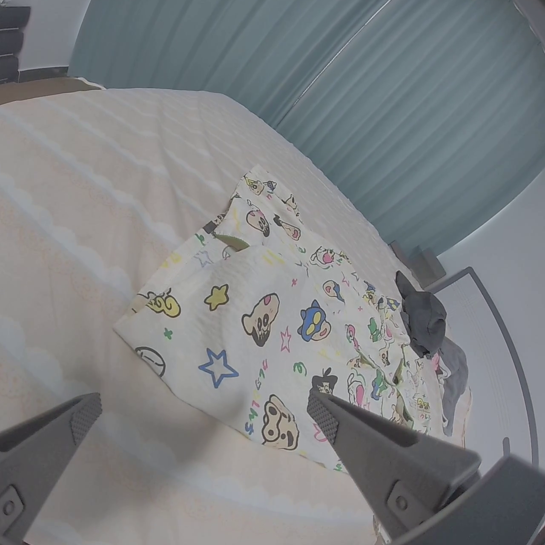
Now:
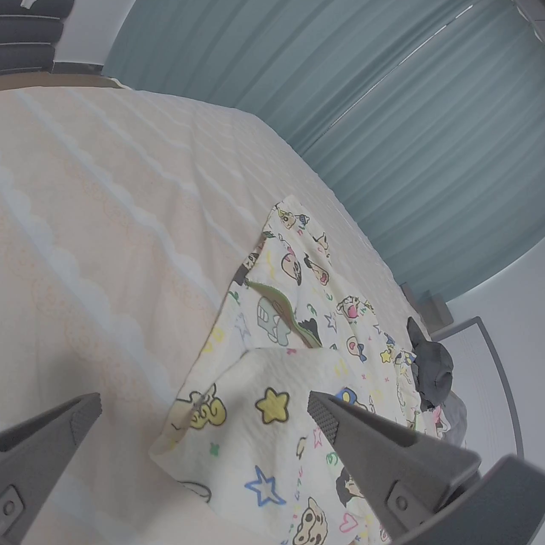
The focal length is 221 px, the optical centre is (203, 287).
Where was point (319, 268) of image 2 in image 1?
[290, 225]
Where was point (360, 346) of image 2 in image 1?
[337, 289]
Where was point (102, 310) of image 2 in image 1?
[98, 265]
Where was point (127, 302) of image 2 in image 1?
[117, 259]
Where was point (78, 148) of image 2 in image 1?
[61, 150]
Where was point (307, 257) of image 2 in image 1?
[277, 217]
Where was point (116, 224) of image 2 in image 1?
[101, 204]
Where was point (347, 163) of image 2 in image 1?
[321, 130]
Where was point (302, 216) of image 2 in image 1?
[269, 182]
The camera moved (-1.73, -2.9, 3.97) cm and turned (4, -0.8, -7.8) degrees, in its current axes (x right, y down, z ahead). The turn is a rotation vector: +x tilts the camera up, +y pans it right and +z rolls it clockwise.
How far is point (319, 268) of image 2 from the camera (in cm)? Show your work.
Same point in image 1: (290, 225)
Lens distortion: too large to triangulate
Depth by eye ≈ 31.9 cm
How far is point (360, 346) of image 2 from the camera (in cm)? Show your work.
Same point in image 1: (337, 289)
Lens distortion: too large to triangulate
Depth by eye ≈ 29.0 cm
